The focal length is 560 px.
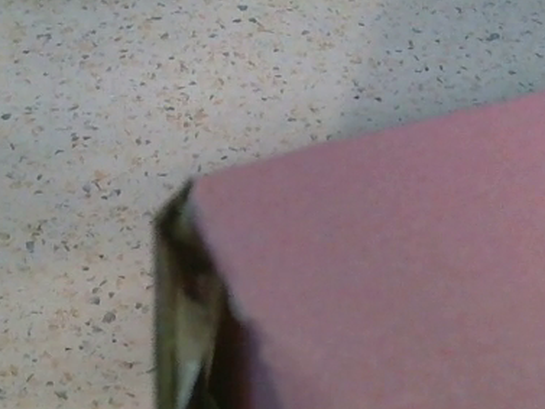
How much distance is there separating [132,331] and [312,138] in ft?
0.320

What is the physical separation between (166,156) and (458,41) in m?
0.139

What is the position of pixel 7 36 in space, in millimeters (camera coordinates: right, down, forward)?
(-106, -67, 222)

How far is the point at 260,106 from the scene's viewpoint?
21.8 centimetres

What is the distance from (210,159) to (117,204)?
0.121ft

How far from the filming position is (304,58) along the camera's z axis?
0.774ft

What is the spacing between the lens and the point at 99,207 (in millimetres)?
182

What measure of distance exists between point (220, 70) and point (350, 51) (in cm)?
5.6

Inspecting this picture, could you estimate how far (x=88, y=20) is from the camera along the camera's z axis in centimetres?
23.3

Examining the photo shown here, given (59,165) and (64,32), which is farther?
(64,32)

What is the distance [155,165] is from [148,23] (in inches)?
2.94

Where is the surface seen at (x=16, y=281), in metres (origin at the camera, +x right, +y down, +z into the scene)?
(-0.078, 0.023, 0.164)

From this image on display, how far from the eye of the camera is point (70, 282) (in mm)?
166

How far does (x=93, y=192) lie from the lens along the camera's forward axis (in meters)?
0.185

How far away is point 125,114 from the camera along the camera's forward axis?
0.207 m

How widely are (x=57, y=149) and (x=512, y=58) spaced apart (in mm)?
190

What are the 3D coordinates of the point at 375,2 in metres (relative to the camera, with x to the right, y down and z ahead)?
(0.045, -0.089, 0.262)

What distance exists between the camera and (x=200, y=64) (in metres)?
0.226

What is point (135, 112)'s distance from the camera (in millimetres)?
208

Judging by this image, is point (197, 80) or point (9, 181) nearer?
point (9, 181)

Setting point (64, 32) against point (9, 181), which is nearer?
point (9, 181)
